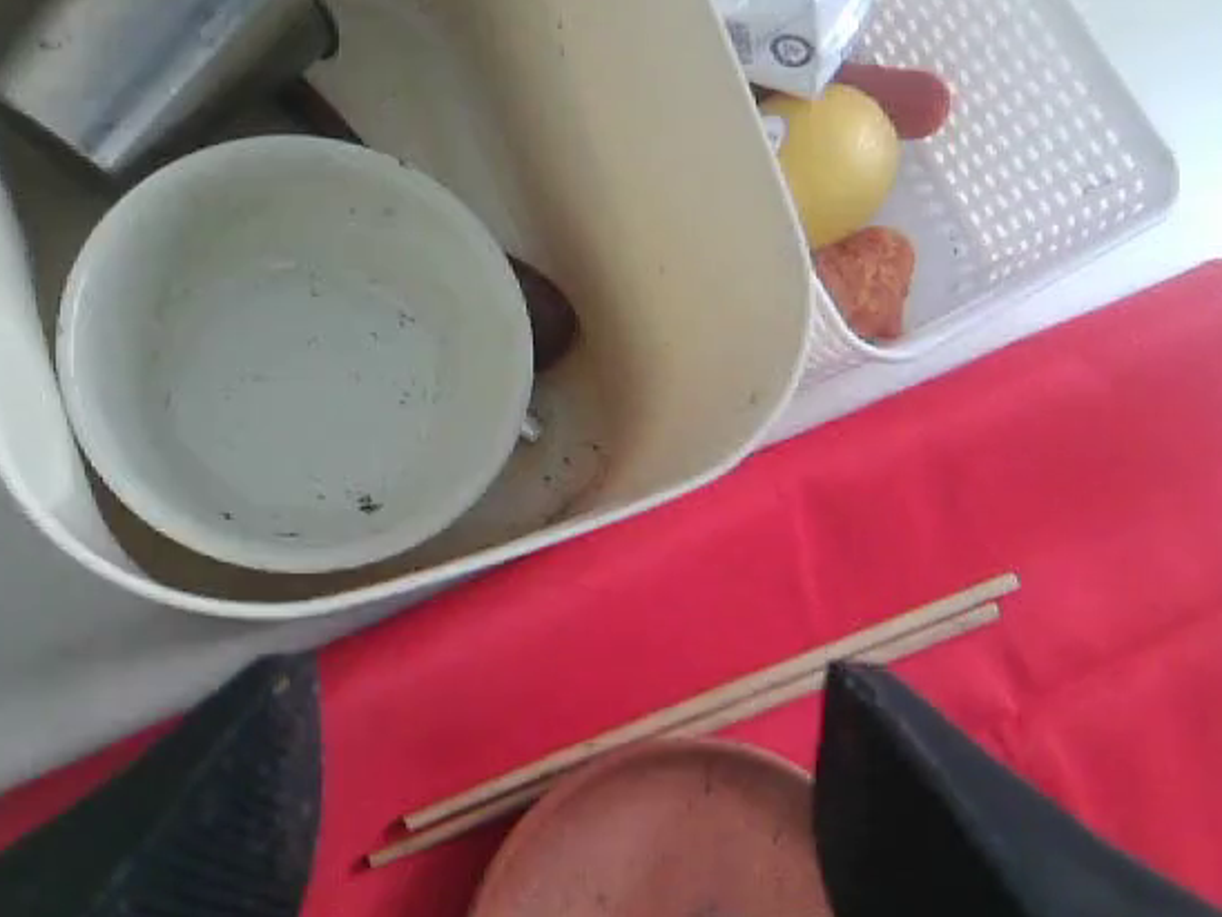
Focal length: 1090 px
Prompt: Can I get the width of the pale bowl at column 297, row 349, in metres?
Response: 0.133

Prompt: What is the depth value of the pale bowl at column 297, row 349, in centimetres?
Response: 35.5

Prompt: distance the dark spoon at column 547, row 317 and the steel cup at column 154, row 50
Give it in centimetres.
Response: 14.1

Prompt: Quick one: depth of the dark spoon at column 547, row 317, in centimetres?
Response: 37.0

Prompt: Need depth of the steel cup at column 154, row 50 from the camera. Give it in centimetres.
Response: 30.9

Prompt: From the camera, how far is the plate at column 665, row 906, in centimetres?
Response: 35.1

